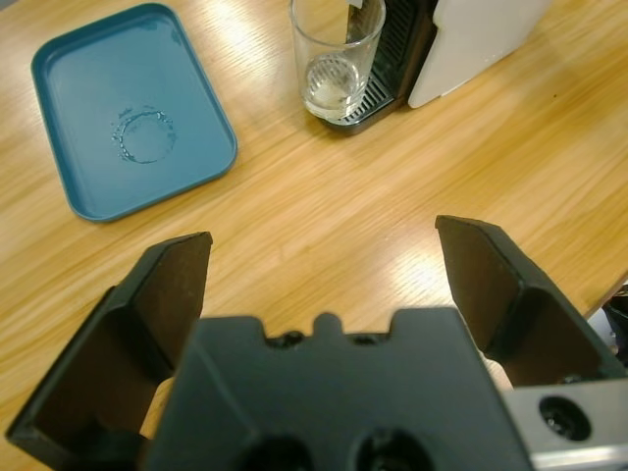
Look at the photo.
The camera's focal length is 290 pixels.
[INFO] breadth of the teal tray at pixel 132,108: 17 centimeters.
